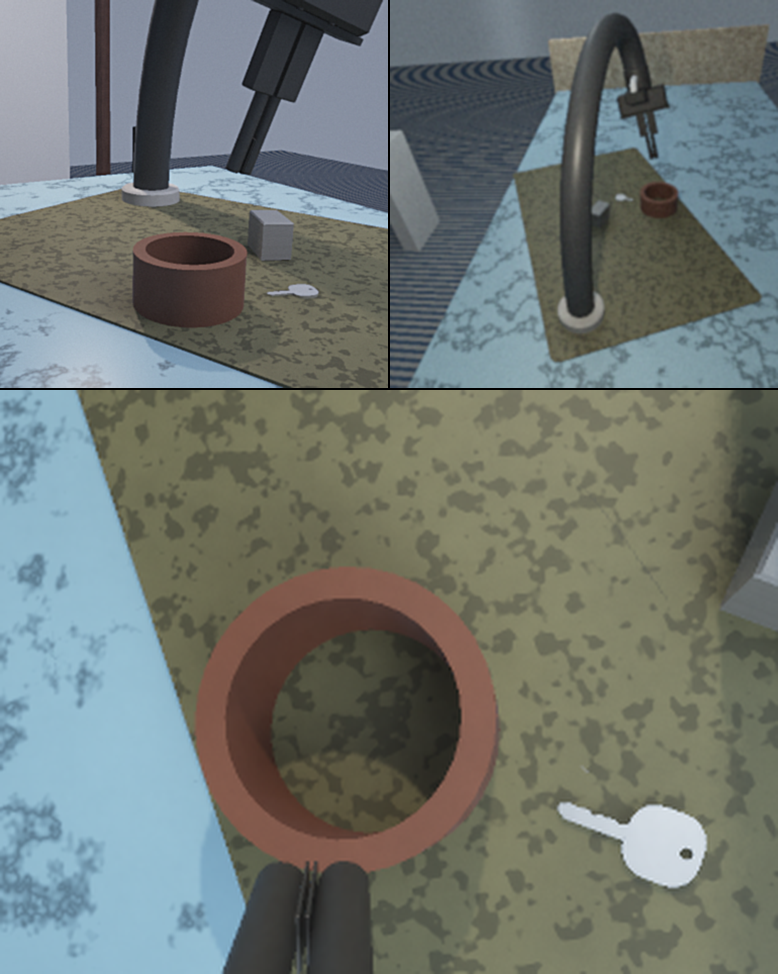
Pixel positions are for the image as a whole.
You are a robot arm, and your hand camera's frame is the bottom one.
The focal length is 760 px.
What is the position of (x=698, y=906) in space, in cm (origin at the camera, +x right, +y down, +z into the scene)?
(10.2, 7.4, 26.0)

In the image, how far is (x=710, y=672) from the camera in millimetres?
270

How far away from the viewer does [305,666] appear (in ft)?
0.963

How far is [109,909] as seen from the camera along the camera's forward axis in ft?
0.969

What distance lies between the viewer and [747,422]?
28.0cm

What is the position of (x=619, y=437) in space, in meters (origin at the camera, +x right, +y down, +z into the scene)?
(0.085, -0.090, 0.287)

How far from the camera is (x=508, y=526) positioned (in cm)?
28.9

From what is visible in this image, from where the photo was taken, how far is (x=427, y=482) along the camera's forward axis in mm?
296

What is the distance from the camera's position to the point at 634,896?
0.263 m

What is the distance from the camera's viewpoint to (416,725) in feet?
0.930

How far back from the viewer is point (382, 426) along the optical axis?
0.303m

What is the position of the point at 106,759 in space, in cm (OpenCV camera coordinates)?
(-11.5, 3.1, 30.5)
